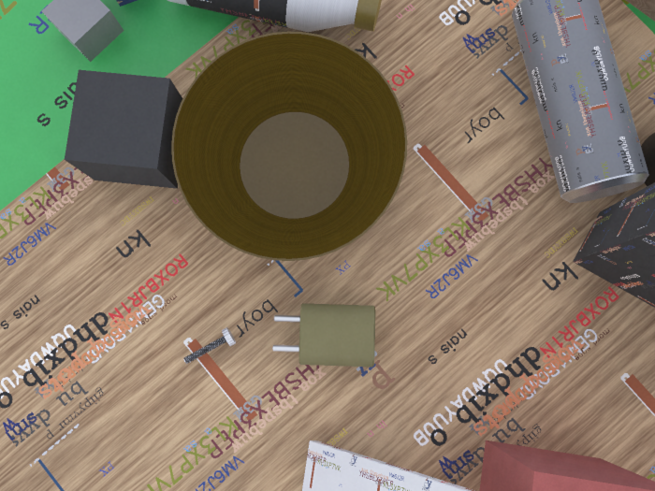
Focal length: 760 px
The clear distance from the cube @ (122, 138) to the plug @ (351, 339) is 10.8 cm.
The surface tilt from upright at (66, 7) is 90 deg.
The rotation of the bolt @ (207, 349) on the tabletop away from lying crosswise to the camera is 29 deg.
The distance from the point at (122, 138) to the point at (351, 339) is 18.6 cm.
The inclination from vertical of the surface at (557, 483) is 90 deg.
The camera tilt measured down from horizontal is 82 deg.
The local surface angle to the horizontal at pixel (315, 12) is 57 deg.
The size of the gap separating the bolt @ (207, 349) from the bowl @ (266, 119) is 6.1 cm.
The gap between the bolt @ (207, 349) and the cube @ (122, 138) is 10.0 cm.
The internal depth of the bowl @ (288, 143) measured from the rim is 5.3 cm.
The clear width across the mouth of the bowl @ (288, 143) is 13.9 cm.
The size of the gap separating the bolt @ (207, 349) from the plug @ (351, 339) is 2.5 cm.
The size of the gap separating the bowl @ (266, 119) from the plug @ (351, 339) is 3.8 cm.
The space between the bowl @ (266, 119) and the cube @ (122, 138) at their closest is 0.6 cm.
